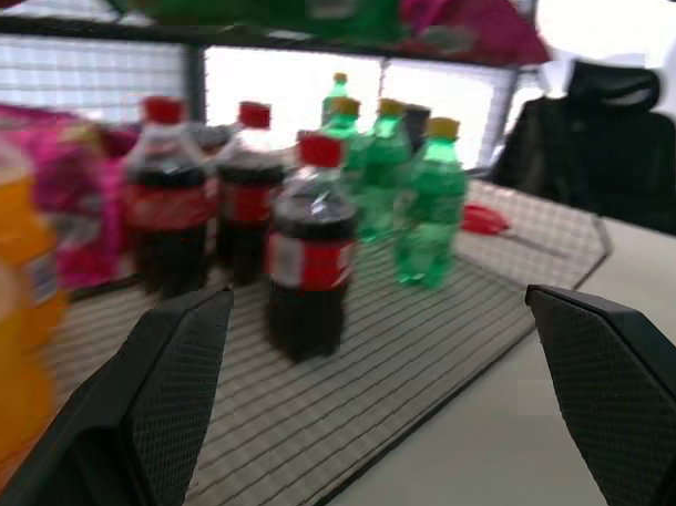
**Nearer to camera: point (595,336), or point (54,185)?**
point (595,336)

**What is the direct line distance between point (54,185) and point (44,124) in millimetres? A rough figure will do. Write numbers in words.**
sixty-three millimetres

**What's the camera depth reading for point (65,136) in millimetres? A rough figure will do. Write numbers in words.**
three hundred seventy-six millimetres

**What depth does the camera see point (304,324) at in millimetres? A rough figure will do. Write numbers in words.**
two hundred ninety-five millimetres

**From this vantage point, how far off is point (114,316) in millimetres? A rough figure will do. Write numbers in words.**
three hundred forty-one millimetres

